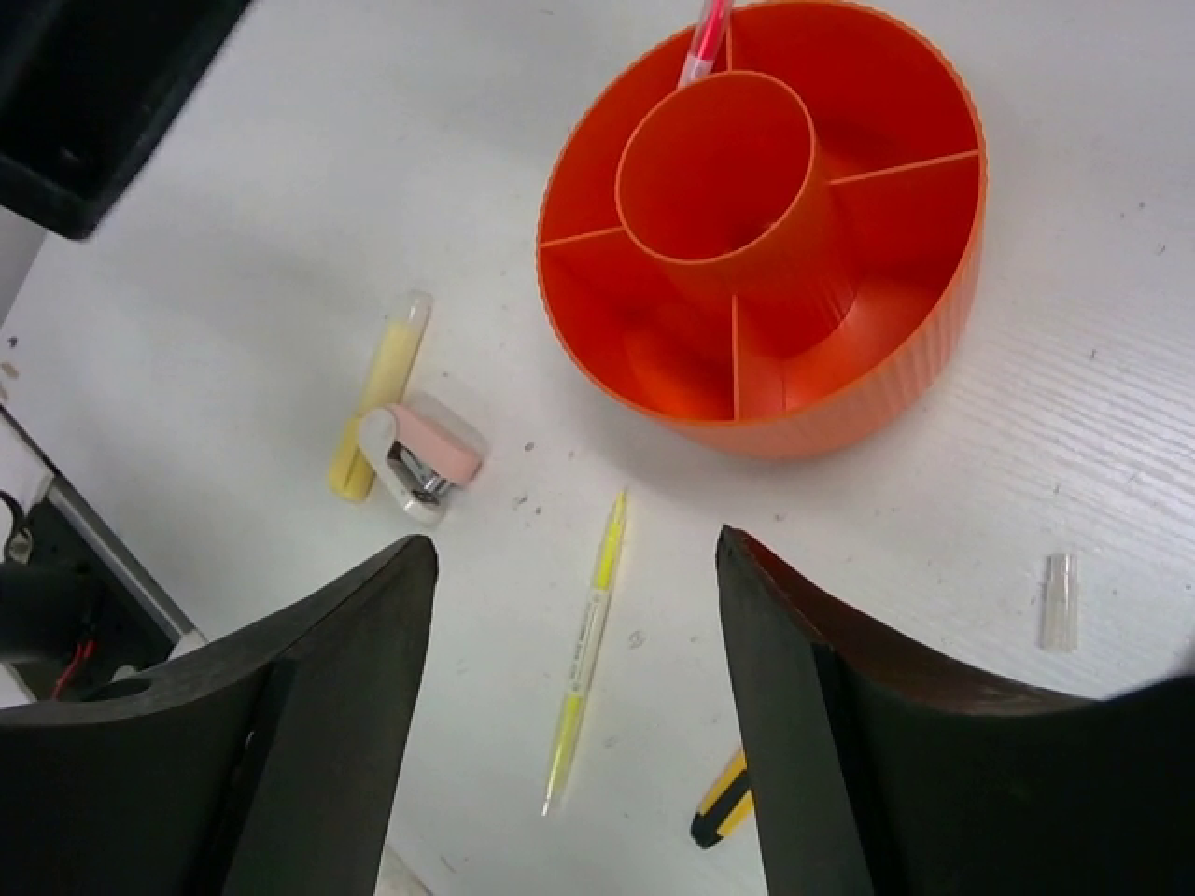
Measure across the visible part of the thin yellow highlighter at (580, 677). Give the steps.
Real size: about 14.7 cm
Edges: (549, 810), (624, 492)
Apparent size = sqrt((624 - 549)^2 + (810 - 492)^2) = 327 px
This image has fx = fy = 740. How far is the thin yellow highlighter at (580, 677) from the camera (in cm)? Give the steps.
Depth = focal length * real size / apparent size = 740 * 14.7 / 327 = 33.3 cm
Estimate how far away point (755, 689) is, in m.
0.113
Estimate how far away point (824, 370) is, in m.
0.287
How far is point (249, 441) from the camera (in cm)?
46.0
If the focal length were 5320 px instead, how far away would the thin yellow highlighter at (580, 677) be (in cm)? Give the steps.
Depth = focal length * real size / apparent size = 5320 * 14.7 / 327 = 239.2 cm
